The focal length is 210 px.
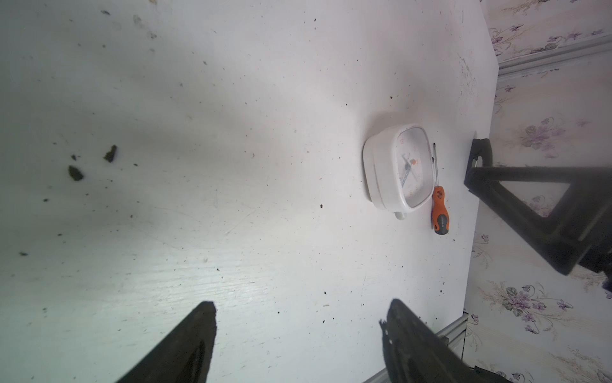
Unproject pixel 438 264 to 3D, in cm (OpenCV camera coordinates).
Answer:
(28.7, 14.8, 45.4)

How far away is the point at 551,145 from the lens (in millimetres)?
616

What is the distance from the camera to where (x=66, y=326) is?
0.108m

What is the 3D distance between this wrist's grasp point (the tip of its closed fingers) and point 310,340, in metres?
0.160

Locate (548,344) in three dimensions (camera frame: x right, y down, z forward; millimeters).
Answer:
(646, 381, 562)

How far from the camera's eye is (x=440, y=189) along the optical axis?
390mm

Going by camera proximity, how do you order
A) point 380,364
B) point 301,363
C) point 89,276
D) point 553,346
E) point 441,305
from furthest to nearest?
point 553,346
point 441,305
point 380,364
point 301,363
point 89,276

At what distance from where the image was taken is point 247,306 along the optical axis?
172mm

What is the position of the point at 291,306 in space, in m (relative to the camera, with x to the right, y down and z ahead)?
(-0.011, 0.102, 0.201)

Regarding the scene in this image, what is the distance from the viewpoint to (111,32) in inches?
4.27

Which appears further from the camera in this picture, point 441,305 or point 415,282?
point 441,305

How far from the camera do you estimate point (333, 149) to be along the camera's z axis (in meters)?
0.217

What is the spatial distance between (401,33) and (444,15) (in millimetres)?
166

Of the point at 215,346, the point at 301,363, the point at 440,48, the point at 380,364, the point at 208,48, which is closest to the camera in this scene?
the point at 208,48

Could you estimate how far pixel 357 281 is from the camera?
0.266 meters

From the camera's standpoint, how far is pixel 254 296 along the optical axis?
175 millimetres

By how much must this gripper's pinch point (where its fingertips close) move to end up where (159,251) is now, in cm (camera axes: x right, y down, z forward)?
(-8.7, -1.5, 3.5)

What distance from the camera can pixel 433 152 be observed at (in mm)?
385

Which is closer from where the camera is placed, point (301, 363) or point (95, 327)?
point (95, 327)

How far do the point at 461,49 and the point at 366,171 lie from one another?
39.0 centimetres

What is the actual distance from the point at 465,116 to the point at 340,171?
1.445 ft

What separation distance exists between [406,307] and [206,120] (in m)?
0.145

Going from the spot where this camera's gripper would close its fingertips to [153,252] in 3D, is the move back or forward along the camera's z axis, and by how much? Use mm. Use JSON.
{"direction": "forward", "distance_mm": 33}

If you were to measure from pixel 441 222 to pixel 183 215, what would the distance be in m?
0.415

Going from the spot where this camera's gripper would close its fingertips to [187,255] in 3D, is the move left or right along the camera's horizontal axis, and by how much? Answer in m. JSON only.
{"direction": "left", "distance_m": 0.076}

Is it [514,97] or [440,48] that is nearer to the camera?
[440,48]

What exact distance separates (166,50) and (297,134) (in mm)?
102
